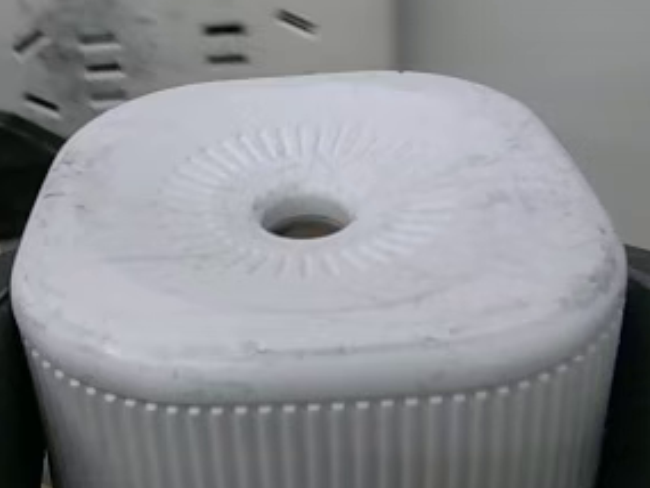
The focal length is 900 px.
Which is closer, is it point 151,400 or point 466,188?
point 151,400

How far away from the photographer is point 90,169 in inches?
3.78

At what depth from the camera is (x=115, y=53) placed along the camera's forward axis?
0.205 m

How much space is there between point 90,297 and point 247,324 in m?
0.014

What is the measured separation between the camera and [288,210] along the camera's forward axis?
9.5cm

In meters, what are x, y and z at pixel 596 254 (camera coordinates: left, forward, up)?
(-0.023, 0.080, -0.001)

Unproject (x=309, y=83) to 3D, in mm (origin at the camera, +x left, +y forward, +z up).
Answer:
(2, 113, 21)

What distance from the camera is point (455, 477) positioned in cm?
7.5

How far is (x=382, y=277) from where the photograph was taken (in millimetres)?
78

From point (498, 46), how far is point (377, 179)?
0.107 metres

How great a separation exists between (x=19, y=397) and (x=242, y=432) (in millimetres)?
24

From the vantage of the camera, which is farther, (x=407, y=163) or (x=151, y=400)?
(x=407, y=163)

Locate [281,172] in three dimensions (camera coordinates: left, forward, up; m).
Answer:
(0.005, 0.097, 0.008)

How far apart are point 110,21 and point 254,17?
0.039 m

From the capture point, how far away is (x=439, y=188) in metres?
0.092

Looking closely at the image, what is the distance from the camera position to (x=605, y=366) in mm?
80

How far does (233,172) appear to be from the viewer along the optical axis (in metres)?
0.097

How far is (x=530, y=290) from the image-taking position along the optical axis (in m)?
0.076

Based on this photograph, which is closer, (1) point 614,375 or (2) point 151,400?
(2) point 151,400

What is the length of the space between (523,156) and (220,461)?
46 mm
